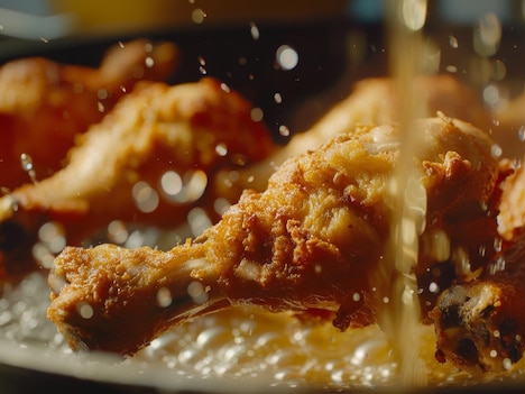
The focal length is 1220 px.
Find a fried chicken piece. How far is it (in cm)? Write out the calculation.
Pixel: (276, 243)
Opposite edges: (57, 323), (495, 162)
Apparent size = √((495 - 57)² + (323 - 162)²) = 467 px
Actual size ≈ 12.5 cm
Depth = focal length · actual size / apparent size = 1220 · 12.5 / 467 = 32.7 cm
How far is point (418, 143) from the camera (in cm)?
34.0
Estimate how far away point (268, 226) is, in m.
0.33
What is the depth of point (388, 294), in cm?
33.1
